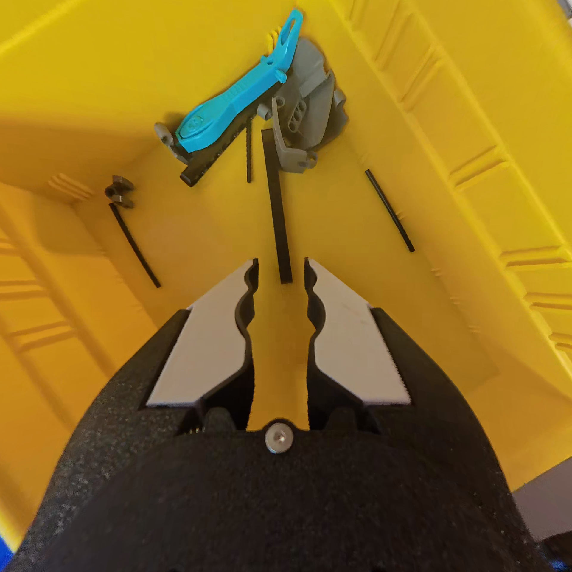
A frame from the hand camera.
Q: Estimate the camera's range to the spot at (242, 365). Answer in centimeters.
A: 7.2 centimeters
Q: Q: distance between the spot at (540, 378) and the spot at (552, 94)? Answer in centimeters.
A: 14.8 centimeters
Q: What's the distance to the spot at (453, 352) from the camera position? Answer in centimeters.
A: 17.0 centimeters
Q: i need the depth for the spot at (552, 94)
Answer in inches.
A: 2.9 inches
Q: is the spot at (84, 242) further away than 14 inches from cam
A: nope
